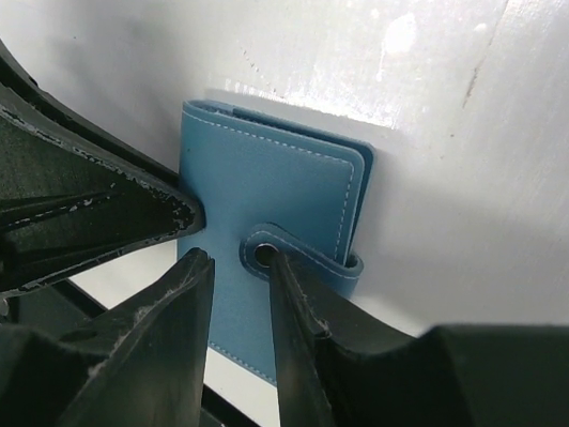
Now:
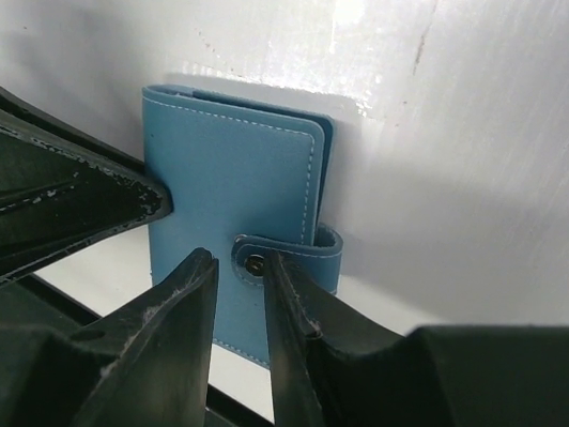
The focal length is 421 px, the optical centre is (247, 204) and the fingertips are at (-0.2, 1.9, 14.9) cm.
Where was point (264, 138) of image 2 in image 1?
[302, 162]
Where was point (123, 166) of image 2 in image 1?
[160, 179]
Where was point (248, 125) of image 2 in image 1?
[287, 148]
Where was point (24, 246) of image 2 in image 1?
[57, 252]
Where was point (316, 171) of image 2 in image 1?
[352, 199]
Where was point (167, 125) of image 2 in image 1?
[204, 141]
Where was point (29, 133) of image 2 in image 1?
[71, 142]
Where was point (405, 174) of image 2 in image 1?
[447, 208]
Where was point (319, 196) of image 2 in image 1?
[354, 224]
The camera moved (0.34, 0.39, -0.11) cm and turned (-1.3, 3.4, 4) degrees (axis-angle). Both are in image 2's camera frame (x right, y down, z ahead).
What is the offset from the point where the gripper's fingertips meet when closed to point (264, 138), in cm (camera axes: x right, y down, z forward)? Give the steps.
In image 1: (302, 162)
Lens distortion: small
Without the rotation = (302, 162) rotated by (1.3, -3.4, -4) degrees = (274, 150)
Parallax in y = 150 - 138 = 12 px
Pixels from centre = 150 - 204 = -54 px
Depth = (focal length * move down - pixels from centre * move ahead) / parallax = (421 * 0.39 - (-54) * (-0.11)) / 12 = (164.19 - 5.94) / 12 = 158.25 / 12 = 13.2 cm
Right of the camera = (x - centre x) * depth / focal length = (264 - 247) * 13.2 / 421 = 0.5 cm
Down from the camera = (y - centre y) * depth / focal length = (138 - 204) * 13.2 / 421 = -2.1 cm
Offset = (right, down, depth) - fingertips = (0.5, -2.1, 13.2) - (-0.2, 1.9, 14.9) = (0.7, -4.0, -1.7) cm
Is that point where the fingertips would close? no
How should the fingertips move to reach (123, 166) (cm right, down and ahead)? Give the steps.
In image 1: (160, 179)
Lens distortion: small
Without the rotation = (160, 179) rotated by (1.3, -3.4, -4) degrees = (132, 176)
Parallax in y = 176 - 166 = 10 px
Pixels from centre = 176 - 204 = -28 px
Depth = (focal length * move down - pixels from centre * move ahead) / parallax = (421 * 0.39 - (-28) * (-0.11)) / 10 = (164.19 - 3.08) / 10 = 161.11 / 10 = 16.1 cm
Right of the camera = (x - centre x) * depth / focal length = (123 - 247) * 16.1 / 421 = -4.7 cm
Down from the camera = (y - centre y) * depth / focal length = (166 - 204) * 16.1 / 421 = -1.5 cm
Offset = (right, down, depth) - fingertips = (-4.7, -1.5, 16.1) - (-0.2, 1.9, 14.9) = (-4.5, -3.4, 1.2) cm
Is that point where the fingertips would close? no
